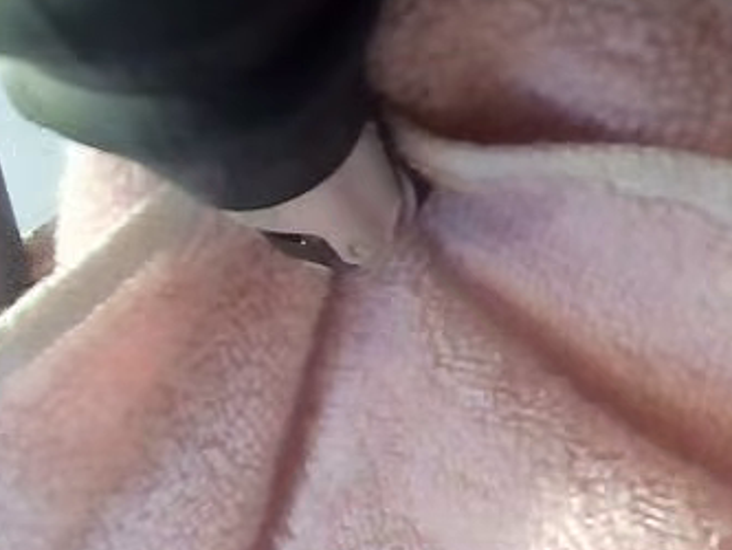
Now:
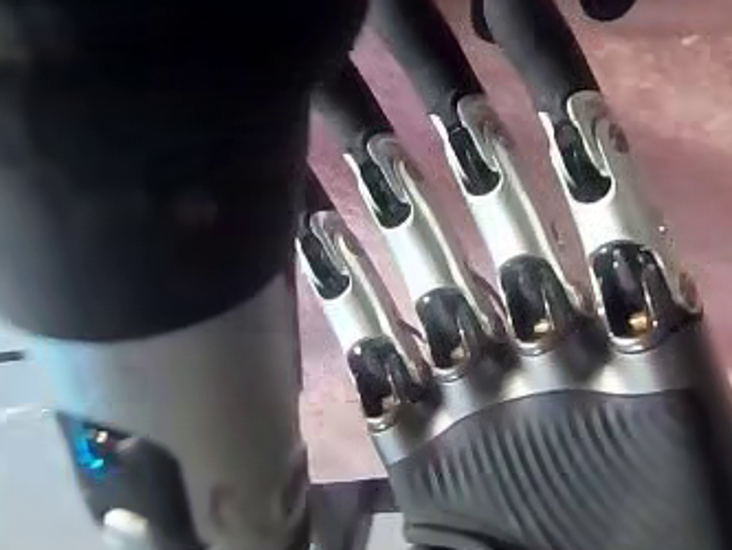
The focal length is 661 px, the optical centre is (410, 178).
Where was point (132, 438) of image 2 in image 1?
moved
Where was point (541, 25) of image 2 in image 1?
moved
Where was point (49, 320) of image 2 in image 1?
on the gripper
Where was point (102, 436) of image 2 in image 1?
on the gripper
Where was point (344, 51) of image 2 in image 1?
on the gripper
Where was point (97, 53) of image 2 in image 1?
on the gripper
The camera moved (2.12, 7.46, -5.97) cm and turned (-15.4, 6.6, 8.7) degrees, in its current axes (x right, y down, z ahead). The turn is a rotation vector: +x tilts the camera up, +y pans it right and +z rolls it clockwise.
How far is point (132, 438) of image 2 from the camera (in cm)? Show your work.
In image 1: it moved, so can't triangulate
Depth ≈ 6.7 cm
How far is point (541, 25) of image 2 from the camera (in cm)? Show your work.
In image 1: it moved, so can't triangulate
Depth ≈ 14.8 cm
